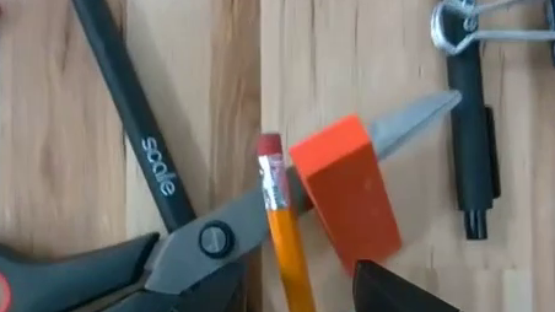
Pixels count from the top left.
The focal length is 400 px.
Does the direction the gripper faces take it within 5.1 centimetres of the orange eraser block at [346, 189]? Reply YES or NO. YES
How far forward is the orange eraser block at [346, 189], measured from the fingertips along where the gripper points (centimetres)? Roughly 0.5 centimetres
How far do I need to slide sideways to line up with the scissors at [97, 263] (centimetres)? 6.2 centimetres left
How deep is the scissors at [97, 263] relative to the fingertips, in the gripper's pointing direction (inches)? Roughly 0.3 inches
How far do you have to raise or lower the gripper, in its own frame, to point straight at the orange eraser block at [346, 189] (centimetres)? 2.5 centimetres up
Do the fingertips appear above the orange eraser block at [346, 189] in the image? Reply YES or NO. NO
